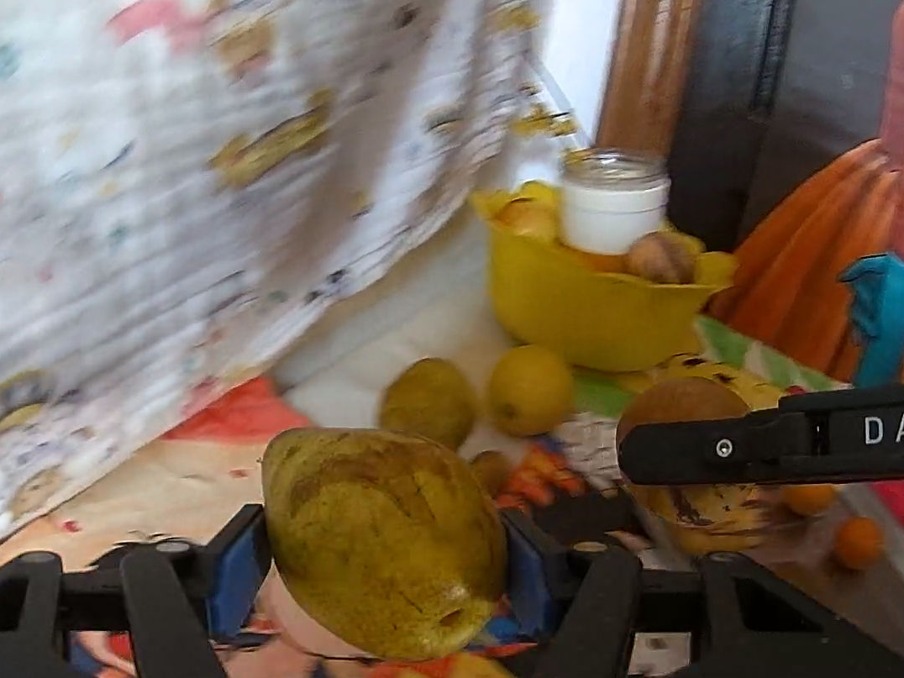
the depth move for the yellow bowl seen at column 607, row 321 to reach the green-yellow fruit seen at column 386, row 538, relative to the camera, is closer
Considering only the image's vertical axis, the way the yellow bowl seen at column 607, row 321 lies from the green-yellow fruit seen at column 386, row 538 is up.
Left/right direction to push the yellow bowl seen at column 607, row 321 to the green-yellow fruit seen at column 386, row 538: left.
